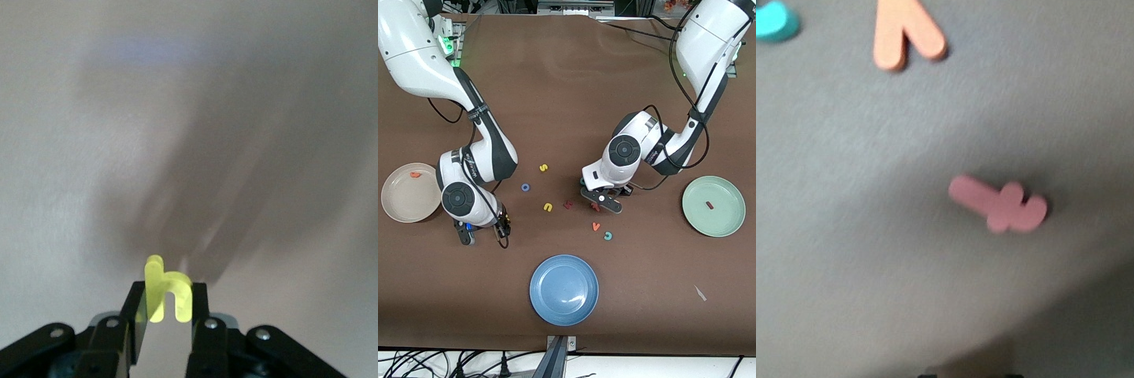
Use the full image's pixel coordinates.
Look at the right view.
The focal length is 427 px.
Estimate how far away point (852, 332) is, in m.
0.158
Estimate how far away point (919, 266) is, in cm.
15.4
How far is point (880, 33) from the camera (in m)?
0.133
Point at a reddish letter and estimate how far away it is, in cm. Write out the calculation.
Pixel: (999, 203)
Opposite edges: (993, 232), (999, 190)
Span in the image = √((999 − 993)² + (232 − 190)²) = 42 px
Real span ≈ 1.4 cm
Depth = focal length × real span / span in the image = 427 × 1.4 / 42 = 14.2 cm
